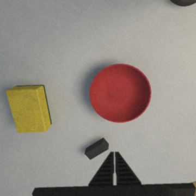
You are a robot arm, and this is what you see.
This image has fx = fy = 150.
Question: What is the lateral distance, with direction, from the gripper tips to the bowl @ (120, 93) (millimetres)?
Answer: 16 millimetres right

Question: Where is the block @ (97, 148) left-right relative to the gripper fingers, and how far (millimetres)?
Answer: 44 millimetres left

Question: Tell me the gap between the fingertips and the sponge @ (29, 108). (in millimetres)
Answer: 264 millimetres

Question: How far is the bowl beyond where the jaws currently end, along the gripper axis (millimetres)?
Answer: 217 millimetres

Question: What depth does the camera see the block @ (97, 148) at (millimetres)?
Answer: 398 millimetres

